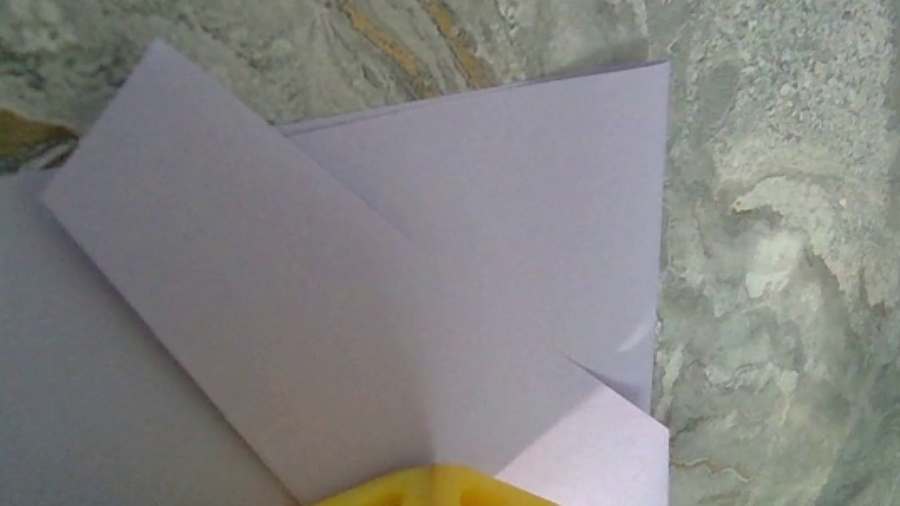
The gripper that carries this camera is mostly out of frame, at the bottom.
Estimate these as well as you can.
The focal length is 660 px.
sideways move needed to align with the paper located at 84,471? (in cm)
3.2 centimetres left or so.
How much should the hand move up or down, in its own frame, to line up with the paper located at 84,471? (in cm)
Moving 2.8 centimetres up aligns it.
